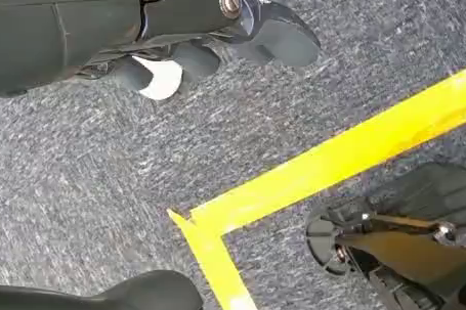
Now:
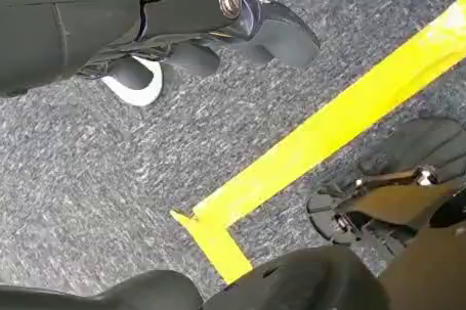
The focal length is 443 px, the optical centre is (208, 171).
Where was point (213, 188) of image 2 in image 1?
[214, 194]
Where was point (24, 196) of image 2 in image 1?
[19, 168]
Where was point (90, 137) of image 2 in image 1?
[97, 121]
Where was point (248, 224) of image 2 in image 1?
[244, 235]
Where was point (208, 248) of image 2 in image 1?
[199, 251]
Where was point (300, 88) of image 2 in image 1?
[320, 111]
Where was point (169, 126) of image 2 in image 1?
[180, 124]
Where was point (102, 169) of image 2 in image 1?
[105, 155]
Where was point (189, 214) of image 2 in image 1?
[186, 215]
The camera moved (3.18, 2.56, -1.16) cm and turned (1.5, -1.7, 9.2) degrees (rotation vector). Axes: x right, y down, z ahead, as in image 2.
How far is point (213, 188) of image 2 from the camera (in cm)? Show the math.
Same point in image 1: (214, 194)
Lens distortion: small
Without the rotation = (214, 194) rotated by (-1.5, 1.7, -9.2) degrees = (232, 203)
Shift in x = 232 - 213 = 19 px
Pixels from centre = 232 - 208 = 24 px
Depth = (focal length * move right - pixels from centre * move ahead) / shift = (443 * 3.18 - 24 * (-1.16)) / 19 = (1408.74 - (-27.84)) / 19 = 1436.58 / 19 = 75.6 cm
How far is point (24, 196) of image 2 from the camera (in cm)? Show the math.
Same point in image 1: (19, 168)
Lens distortion: small
Without the rotation = (19, 168) rotated by (-1.5, 1.7, -9.2) degrees = (37, 208)
Shift in x = 37 - 24 = 13 px
Pixels from centre = 37 - 208 = -171 px
Depth = (focal length * move right - pixels from centre * move ahead) / shift = (443 * 3.18 - (-171) * (-1.16)) / 13 = (1408.74 - 198.36) / 13 = 1210.38 / 13 = 93.1 cm
